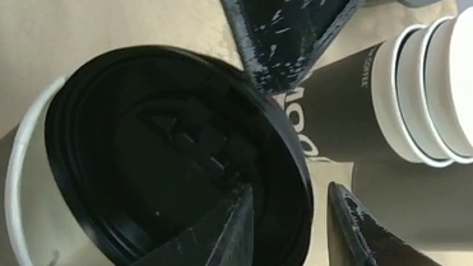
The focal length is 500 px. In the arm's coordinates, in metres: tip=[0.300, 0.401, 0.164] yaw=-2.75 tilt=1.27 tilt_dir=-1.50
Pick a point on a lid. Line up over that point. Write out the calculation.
Lid: pixel (158, 129)
Going straight down, the gripper lands at: (289, 193)
Error right in the image ≈ -0.028 m
Error up in the image ≈ 0.021 m
Image right, in the arm's axes = (cos(yaw), sin(yaw)) = (cos(-2.75), sin(-2.75)) = (-0.924, -0.382)
Image up, in the arm's axes = (-sin(yaw), cos(yaw)) = (0.382, -0.924)
Move = error right * image right + error up * image up = -0.028 * (-0.924, -0.382) + 0.021 * (0.382, -0.924) = (0.034, -0.009) m
New position = tip + move = (0.300, 0.401) + (0.034, -0.009) = (0.334, 0.392) m
Length of the move = sqrt(0.034^2 + (-0.009)^2) = 0.035 m
Already lined up (within 0.02 m)? 0.035 >= 0.02, so no
